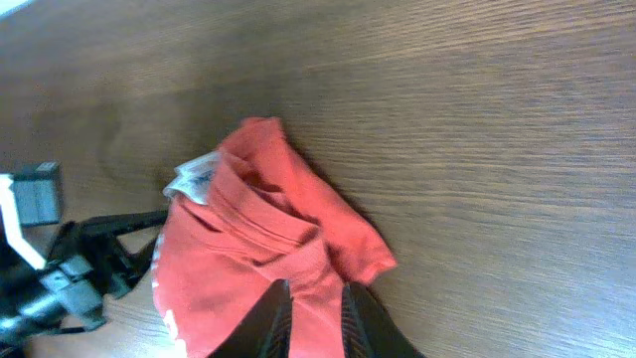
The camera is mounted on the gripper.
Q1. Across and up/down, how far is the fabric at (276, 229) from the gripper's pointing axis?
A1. left by 0.03 meters / down by 0.05 meters

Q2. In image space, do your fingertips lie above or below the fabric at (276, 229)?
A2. below

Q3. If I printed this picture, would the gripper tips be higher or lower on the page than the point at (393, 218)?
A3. lower

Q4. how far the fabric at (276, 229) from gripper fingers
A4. 0.13 meters

